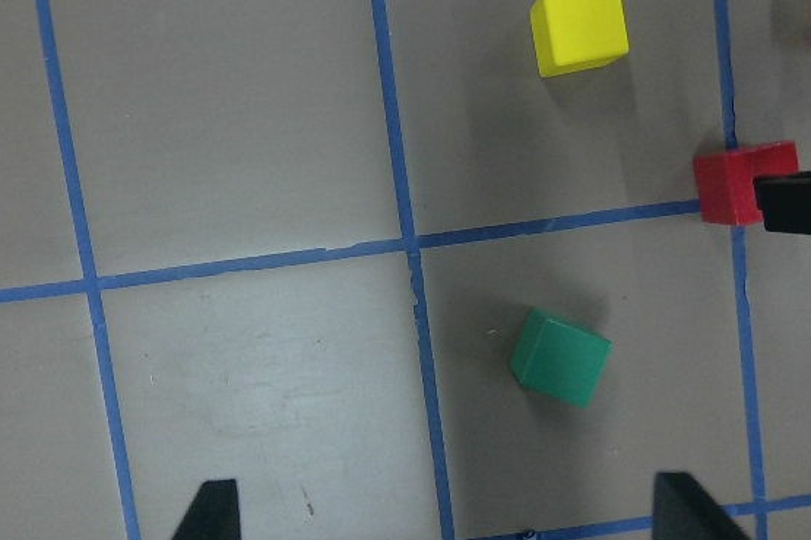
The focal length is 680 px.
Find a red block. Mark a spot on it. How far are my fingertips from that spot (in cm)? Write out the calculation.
Where the fingertips would meet: pixel (440, 490), depth ~ 16.0 cm
Red block: pixel (735, 180), depth ~ 44.7 cm
Ahead = object depth - fingertip depth = 44.7 - 16.0 = 28.7 cm
Right of the fingertips ~ 21.7 cm
Down from the fingertips ~ -10.2 cm
Total distance = sqrt(ahead**2 + right**2 + down**2) = sqrt(28.7**2 + 21.7**2 + (-10.2)**2) = 37.4 cm
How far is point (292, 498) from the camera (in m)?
0.518
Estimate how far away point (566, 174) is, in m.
0.496
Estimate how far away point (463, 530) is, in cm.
52.0
